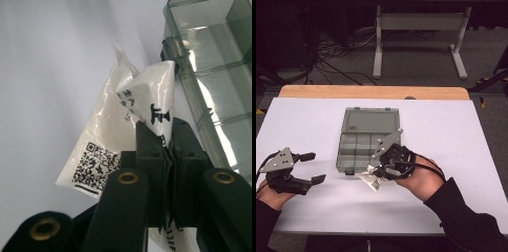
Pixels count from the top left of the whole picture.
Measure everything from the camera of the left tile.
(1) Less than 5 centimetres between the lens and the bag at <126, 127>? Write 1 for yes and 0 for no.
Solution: 0
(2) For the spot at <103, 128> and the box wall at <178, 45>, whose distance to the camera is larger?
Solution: box wall at <178, 45>
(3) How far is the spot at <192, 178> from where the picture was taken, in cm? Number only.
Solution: 7.7
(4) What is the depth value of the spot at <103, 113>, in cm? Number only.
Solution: 9.8
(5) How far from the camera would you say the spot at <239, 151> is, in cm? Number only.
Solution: 19.7
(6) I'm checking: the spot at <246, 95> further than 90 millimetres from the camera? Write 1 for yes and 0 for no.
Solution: 1
